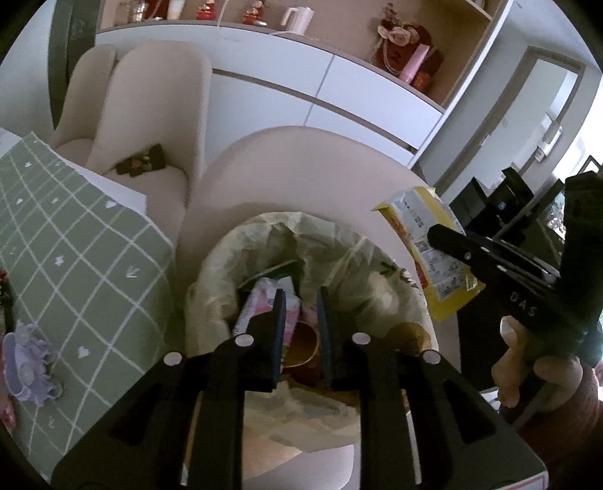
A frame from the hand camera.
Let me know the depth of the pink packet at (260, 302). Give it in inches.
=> approx. 9.6 in
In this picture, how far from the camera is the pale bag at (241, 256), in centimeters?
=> approx. 22.1 cm
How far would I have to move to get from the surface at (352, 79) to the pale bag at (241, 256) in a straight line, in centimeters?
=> approx. 69.9 cm
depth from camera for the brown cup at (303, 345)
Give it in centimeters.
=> approx. 24.9 cm
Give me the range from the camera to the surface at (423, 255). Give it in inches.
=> approx. 6.3 in
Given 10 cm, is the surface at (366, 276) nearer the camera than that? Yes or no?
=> no
